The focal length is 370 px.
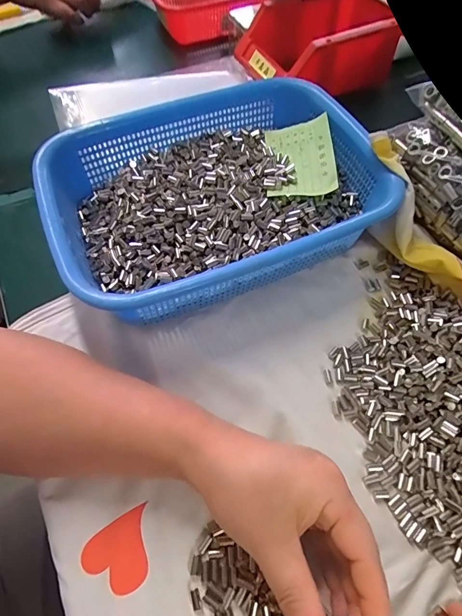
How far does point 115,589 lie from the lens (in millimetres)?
227

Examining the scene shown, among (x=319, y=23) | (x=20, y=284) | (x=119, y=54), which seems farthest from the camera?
(x=119, y=54)

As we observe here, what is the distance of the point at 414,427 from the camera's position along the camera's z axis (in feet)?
0.889

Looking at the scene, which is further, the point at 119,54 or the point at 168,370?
the point at 119,54

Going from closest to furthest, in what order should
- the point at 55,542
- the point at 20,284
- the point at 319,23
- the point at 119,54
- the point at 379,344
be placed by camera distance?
the point at 55,542, the point at 379,344, the point at 20,284, the point at 319,23, the point at 119,54

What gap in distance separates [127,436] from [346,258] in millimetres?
252

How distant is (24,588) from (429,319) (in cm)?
44.2

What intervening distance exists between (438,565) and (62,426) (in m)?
0.253

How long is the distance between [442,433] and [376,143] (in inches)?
9.18

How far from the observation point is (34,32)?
1.971 ft

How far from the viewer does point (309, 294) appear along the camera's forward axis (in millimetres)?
329

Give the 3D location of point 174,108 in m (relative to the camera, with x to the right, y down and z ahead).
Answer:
(-0.056, -0.196, 0.363)

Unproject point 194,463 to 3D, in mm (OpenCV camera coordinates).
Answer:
(-20, 87, 207)

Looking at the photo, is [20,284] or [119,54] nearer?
[20,284]

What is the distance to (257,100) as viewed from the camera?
38.1cm

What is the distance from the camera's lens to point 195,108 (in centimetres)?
36.6

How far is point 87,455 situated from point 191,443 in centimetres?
7.0

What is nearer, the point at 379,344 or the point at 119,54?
the point at 379,344

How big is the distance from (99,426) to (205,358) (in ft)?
0.336

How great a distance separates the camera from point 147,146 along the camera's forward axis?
0.373 m

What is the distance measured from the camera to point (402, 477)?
0.260 metres

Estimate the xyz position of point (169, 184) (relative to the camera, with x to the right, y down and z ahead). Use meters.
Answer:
(-0.056, -0.114, 0.342)

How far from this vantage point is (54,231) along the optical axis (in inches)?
11.33
